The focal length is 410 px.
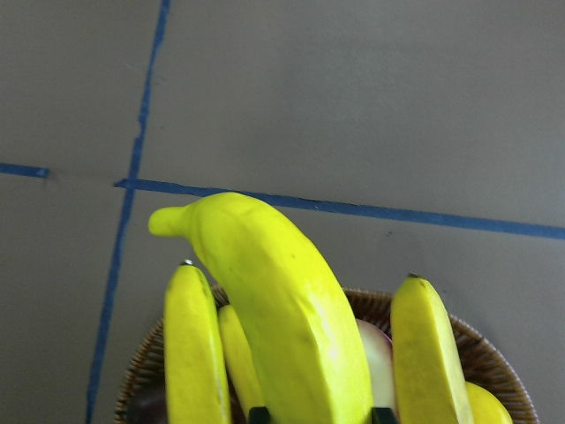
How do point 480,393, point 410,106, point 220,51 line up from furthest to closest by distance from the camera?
point 220,51, point 410,106, point 480,393

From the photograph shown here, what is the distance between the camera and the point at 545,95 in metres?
0.360

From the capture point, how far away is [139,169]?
1.282ft

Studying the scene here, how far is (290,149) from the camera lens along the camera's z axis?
14.87 inches

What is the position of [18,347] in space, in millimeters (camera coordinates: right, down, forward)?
(-247, 127, 378)

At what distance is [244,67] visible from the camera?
0.395 m

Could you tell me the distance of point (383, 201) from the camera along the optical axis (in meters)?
0.361

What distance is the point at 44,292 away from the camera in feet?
1.256

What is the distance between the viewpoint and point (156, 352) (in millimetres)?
325

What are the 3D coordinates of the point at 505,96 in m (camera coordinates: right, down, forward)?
(0.198, -0.102, 0.364)

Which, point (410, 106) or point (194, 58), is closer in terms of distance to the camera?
point (410, 106)

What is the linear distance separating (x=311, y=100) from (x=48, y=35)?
285mm

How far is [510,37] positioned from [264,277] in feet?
1.202

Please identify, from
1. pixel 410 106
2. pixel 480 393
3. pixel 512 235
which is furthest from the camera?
pixel 410 106

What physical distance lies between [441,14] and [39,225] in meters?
0.432

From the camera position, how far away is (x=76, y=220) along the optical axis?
39.0 cm

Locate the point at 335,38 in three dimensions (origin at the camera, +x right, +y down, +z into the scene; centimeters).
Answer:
(4.9, -16.4, 38.9)

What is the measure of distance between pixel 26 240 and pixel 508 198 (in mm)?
446

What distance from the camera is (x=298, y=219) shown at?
367 millimetres

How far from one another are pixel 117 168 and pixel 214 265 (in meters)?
0.286

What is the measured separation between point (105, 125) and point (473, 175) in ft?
1.142

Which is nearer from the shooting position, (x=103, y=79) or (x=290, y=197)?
(x=290, y=197)

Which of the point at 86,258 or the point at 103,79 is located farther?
the point at 103,79
